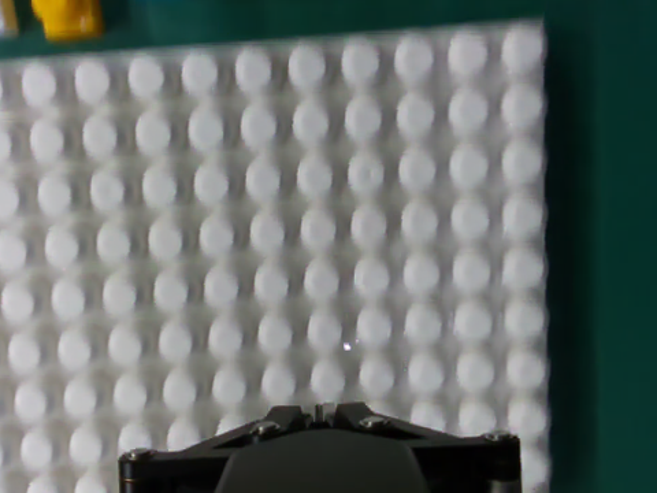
point (268, 349) z-depth	40 cm
farther item, point (534, 93) vs point (646, 267)	Point (646, 267)
Euclidean distance point (534, 93) to point (43, 207)	31 cm
